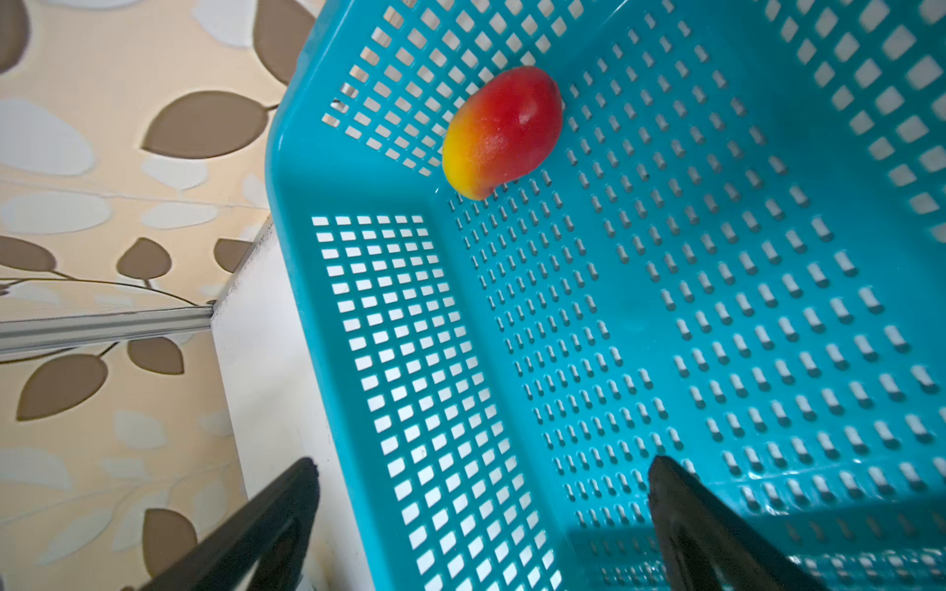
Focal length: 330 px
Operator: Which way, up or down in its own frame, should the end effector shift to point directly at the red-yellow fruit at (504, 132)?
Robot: up
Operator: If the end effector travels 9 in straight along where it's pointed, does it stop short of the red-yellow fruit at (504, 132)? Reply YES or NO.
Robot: NO
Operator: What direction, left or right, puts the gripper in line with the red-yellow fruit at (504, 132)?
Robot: right
